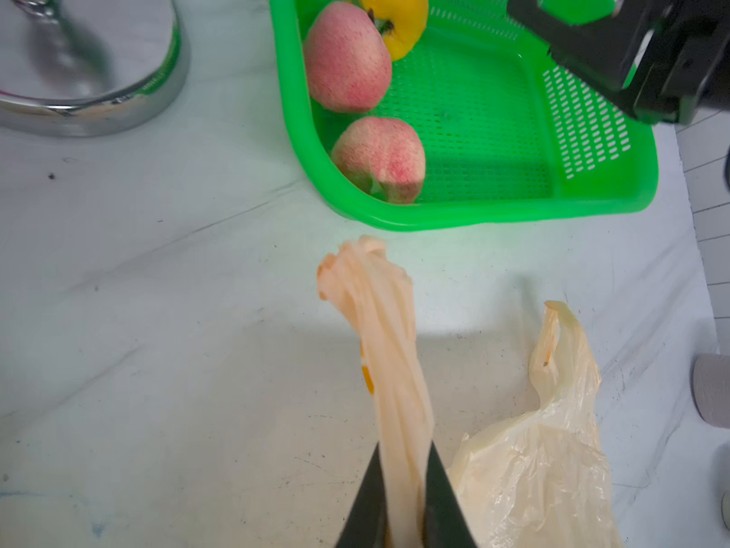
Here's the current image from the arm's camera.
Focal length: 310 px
Question: Is the point at [456, 398] further away from the camera than the point at [109, 56]? (Y/N)
Answer: Y

Question: i need the depth for the point at [90, 352]
[metres]
Answer: around 0.195 m

Question: Can you estimate how far the point at [90, 352] is from the point at [147, 477], in metres?
Answer: around 0.076 m

Question: Quick one: depth of the point at [448, 318], in metres?
Answer: around 0.283 m

Question: Who is nearer to the camera, the point at [147, 477] or the point at [616, 172]?
Answer: the point at [147, 477]

Question: Please determine how far apart the point at [456, 398] and the point at [616, 172] are. [metres]
Answer: around 0.289 m

Question: How far from the camera would you say the point at [335, 392] is, in metres?
Answer: around 0.238 m

